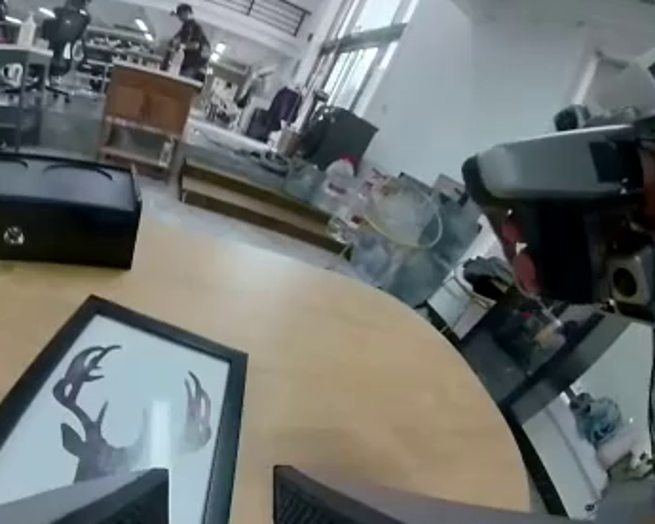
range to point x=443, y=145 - 2844 mm
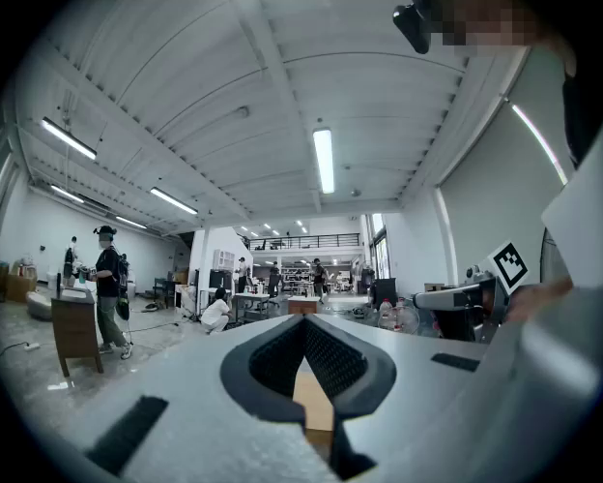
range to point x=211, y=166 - 2059 mm
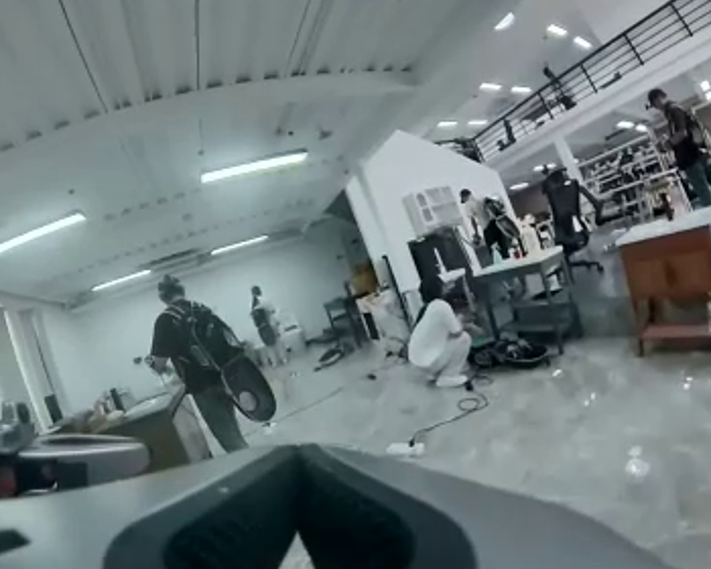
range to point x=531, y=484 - 1176 mm
